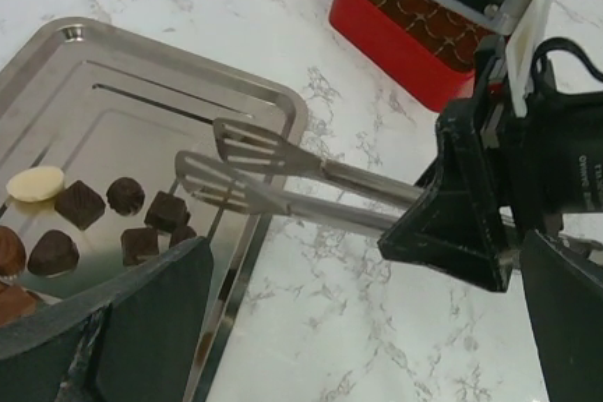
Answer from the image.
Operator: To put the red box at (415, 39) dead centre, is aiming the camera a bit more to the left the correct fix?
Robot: no
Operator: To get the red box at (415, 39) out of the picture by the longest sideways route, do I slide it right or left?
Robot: left
